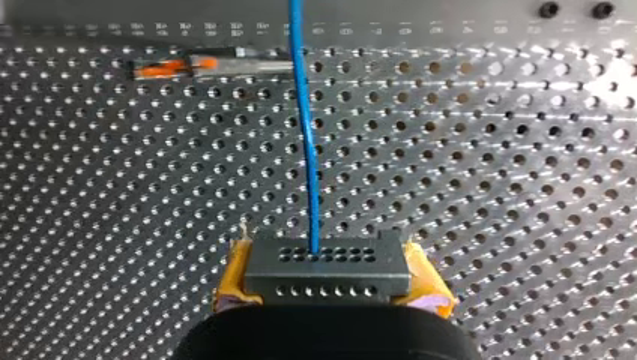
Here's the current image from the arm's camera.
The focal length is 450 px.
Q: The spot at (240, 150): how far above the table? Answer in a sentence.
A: Measured up from the table, the spot at (240, 150) is at 0.0 cm.
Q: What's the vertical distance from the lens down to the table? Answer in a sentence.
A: The camera is 32.5 cm above the table.
